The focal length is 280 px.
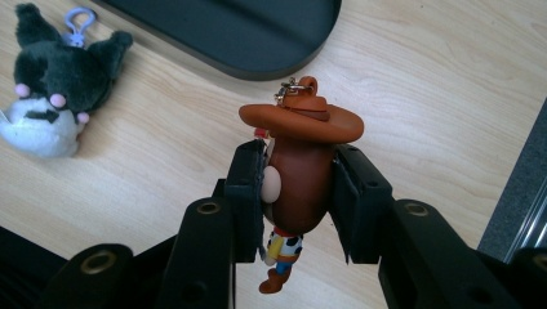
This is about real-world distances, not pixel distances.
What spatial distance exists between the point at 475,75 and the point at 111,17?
372mm

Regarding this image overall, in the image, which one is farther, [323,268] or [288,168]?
[323,268]

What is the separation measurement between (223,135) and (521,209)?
0.973m

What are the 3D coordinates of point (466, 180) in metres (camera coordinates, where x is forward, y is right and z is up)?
(0.280, 0.195, -0.027)

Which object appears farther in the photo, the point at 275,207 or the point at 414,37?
the point at 414,37

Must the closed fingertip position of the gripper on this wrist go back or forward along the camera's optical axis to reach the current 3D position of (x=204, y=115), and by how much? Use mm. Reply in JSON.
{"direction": "forward", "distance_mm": 163}

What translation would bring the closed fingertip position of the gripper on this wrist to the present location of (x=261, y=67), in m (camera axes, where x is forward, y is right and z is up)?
(0.165, -0.020, 0.093)

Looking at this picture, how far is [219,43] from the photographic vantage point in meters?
0.277

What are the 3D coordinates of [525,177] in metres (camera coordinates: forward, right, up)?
(0.838, 0.761, -0.069)

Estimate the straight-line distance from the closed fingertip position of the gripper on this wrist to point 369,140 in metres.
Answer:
0.189

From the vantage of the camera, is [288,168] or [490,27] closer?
[288,168]

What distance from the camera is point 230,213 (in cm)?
7.1

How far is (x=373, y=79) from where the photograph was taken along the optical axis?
281mm

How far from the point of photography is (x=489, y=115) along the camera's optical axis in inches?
11.19

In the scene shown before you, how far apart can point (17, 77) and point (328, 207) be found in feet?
0.903

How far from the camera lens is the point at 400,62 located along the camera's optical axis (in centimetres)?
28.3

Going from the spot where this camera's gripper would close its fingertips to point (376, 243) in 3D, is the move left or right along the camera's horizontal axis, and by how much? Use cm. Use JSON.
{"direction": "right", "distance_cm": 2.0}

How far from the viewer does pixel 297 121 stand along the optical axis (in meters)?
0.081

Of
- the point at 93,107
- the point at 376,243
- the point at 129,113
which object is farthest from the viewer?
the point at 129,113

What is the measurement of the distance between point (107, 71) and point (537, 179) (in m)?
1.134

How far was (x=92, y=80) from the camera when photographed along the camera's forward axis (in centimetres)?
24.1

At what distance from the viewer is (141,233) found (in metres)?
0.268

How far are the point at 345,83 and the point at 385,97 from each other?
0.140 feet

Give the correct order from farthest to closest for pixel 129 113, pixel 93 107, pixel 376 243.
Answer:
pixel 129 113, pixel 93 107, pixel 376 243

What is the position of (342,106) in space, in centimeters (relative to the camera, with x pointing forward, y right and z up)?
(27.9, 6.9, 4.8)

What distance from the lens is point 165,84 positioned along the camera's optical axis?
0.276m

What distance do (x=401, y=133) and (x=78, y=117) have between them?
1.000 feet
